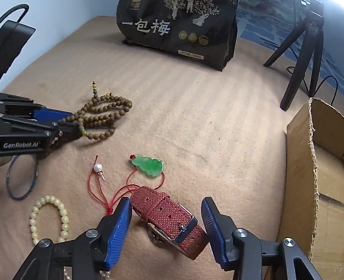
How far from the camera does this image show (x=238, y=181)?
0.497ft

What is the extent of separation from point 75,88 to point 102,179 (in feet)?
0.564

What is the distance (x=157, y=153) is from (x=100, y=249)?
0.114 metres

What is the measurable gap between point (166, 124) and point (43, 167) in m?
0.156

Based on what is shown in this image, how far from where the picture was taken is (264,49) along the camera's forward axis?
341 millimetres

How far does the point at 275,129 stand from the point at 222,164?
0.327 feet

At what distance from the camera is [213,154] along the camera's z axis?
0.553 ft

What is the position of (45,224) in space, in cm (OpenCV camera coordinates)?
(-13.0, 8.2, 12.0)

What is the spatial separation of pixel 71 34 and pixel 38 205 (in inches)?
20.72

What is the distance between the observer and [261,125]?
19.4cm

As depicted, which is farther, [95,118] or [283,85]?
[283,85]

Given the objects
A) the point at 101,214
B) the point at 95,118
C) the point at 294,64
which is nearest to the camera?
the point at 101,214

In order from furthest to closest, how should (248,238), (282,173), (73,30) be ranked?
1. (73,30)
2. (282,173)
3. (248,238)

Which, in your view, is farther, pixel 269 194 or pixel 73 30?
pixel 73 30

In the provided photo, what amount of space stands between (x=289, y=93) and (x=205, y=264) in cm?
26.0

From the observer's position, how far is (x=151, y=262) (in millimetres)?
110

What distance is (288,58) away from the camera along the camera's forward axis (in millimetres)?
341

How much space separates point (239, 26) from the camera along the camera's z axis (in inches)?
18.68

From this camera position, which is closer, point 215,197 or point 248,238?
point 248,238

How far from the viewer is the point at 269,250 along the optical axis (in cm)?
6.0

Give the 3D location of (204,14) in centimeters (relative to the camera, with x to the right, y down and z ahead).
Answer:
(5.1, -19.7, 20.5)

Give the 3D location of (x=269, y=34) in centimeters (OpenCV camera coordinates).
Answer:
(39.0, -43.5, 49.6)

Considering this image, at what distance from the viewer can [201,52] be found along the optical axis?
0.246m
